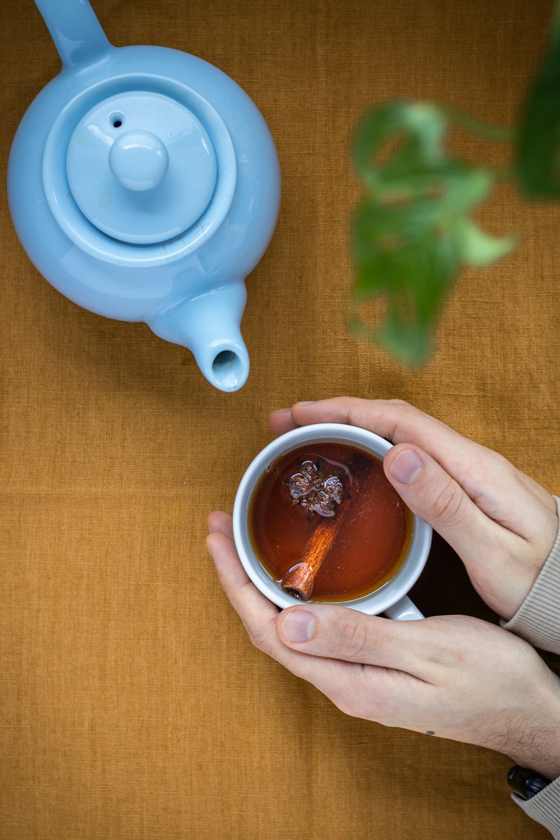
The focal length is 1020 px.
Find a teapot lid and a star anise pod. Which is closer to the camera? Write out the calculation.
Teapot lid: at (140, 168), depth ≈ 39.9 cm
Star anise pod: at (316, 489), depth ≈ 51.1 cm
Compare the depths: 39.9 < 51.1
Closer: teapot lid
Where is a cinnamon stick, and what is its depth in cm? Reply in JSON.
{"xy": [319, 544], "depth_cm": 50.9}
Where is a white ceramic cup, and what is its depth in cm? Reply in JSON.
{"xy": [262, 577], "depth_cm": 48.6}
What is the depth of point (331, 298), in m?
0.541
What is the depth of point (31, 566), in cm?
53.9
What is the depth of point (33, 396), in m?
0.540
